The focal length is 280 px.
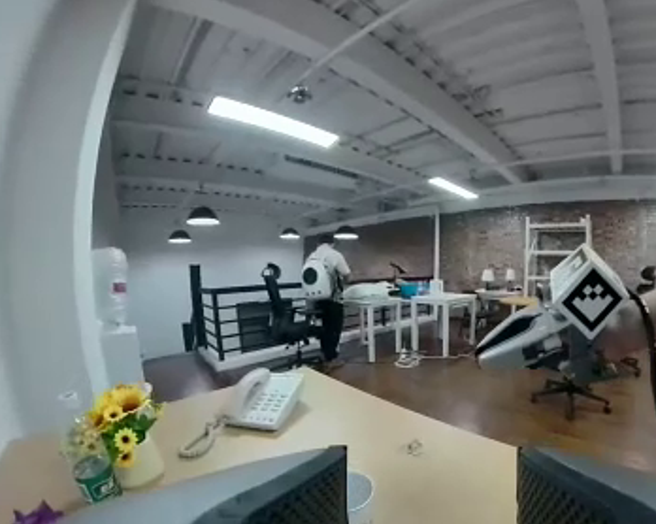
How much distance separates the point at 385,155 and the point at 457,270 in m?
2.453

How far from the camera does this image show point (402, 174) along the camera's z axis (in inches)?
188.62

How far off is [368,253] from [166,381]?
4423 millimetres

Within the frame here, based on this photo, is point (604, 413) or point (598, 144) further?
point (598, 144)

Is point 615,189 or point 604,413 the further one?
point 615,189

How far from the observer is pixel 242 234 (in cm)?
609.4

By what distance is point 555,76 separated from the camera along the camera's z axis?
6.312 ft

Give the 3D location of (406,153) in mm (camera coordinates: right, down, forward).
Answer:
(1125, -1718, 4304)

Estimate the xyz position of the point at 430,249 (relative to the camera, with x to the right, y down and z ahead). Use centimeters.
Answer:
(194.6, -28.1, 530.4)

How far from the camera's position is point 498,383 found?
225.5 centimetres

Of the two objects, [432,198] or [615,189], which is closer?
[615,189]

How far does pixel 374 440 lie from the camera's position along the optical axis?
538mm

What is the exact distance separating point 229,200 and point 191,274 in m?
2.184

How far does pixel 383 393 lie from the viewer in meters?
2.437

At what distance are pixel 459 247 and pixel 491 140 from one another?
2.281m

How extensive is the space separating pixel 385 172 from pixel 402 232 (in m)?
1.493

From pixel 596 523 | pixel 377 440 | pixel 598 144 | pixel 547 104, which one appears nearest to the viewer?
pixel 596 523

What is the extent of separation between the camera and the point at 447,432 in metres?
0.513

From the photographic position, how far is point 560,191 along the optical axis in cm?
368.7

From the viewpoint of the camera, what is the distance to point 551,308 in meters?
0.248

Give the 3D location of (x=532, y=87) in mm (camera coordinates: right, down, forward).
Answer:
(1833, -1864, 2200)

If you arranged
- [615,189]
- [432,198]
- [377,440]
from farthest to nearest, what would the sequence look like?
[432,198], [615,189], [377,440]

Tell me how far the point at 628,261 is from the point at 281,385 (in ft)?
16.507
